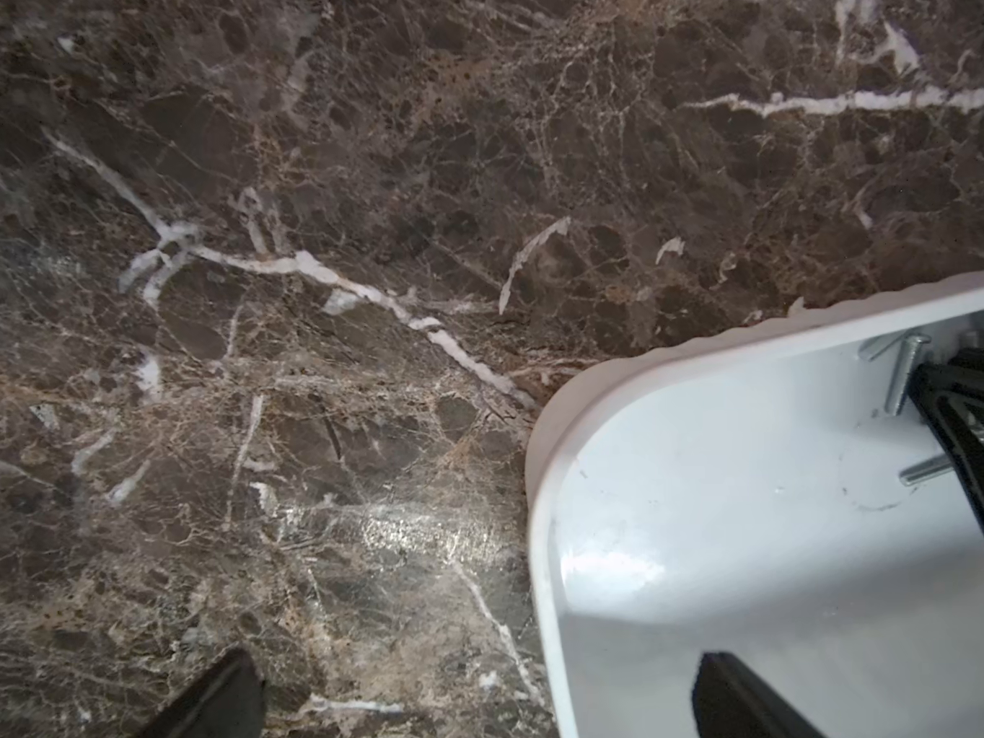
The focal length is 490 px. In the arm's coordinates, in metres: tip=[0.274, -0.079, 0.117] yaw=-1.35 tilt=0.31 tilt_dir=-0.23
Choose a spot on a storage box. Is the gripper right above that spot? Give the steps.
Storage box: pixel (702, 509)
Going straight down, the gripper lands at: (444, 481)
Gap right in the picture ≈ 0.113 m
Gap up in the picture ≈ -0.016 m
Picture right, in the arm's axes = (cos(yaw), sin(yaw)) = (cos(-1.35), sin(-1.35)) = (0.219, -0.976)
Picture up, in the arm's axes = (-sin(yaw), cos(yaw)) = (0.976, 0.219)
Move = gap right * picture right + gap up * picture up = 0.113 * (0.219, -0.976) + (-0.016) * (0.976, 0.219) = (0.009, -0.114) m
New position = tip + move = (0.274, -0.079) + (0.009, -0.114) = (0.283, -0.193) m
Distance to move = sqrt(0.009^2 + (-0.114)^2) = 0.114 m
Lined up (within 0.02 m)? 0.114 >= 0.02, so no
